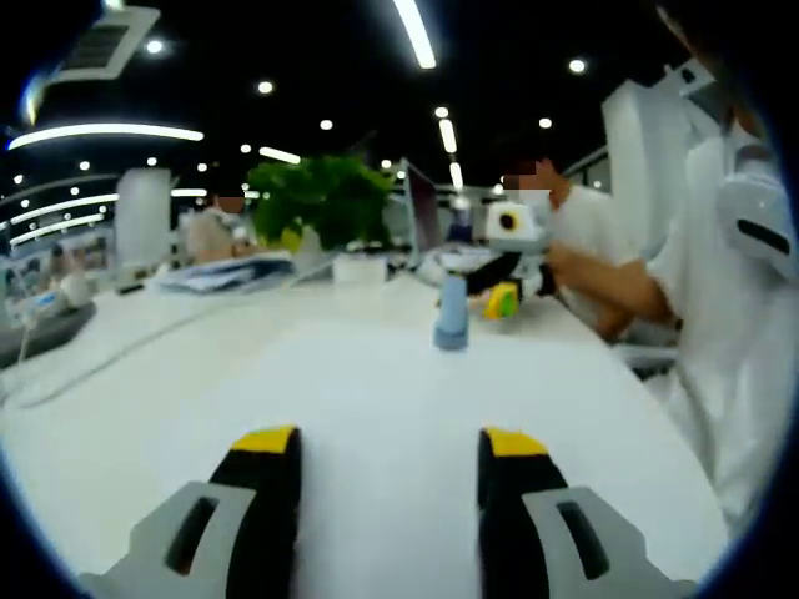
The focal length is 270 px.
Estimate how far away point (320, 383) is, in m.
0.168
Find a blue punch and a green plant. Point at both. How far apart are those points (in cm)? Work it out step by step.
Blue punch: at (451, 333), depth ≈ 21.6 cm
Green plant: at (328, 194), depth ≈ 42.8 cm
Gap in the image plane ≈ 27.9 cm
Depth gap = 42.8 - 21.6 = 21.2 cm
Total distance = √(gap in the image plane² + depth gap²) = √(27.9² + 21.2²) = 35.0 cm
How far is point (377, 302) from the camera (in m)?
0.366
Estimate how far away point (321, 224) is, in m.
0.441
